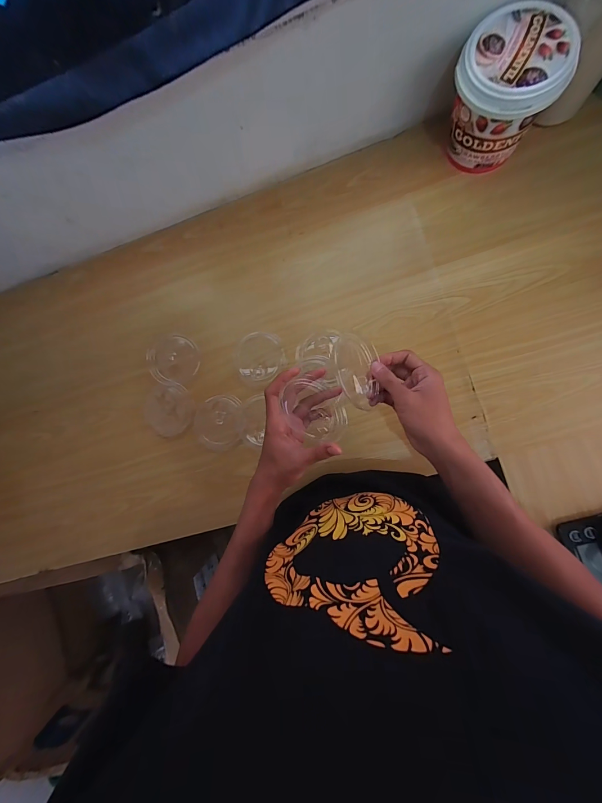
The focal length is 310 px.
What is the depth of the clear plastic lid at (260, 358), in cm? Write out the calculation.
Opposite edges: (260, 332), (260, 384)
True size ~ 8.9 cm
Size in pixels = 384 - 332 = 52 px
Depth = focal length * true size / size in pixels = 310 * 8.9 / 52 = 53.1 cm
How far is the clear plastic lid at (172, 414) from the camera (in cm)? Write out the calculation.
Opposite edges: (170, 383), (170, 438)
True size ~ 9.6 cm
Size in pixels = 438 - 383 = 55 px
Depth = focal length * true size / size in pixels = 310 * 9.6 / 55 = 54.1 cm
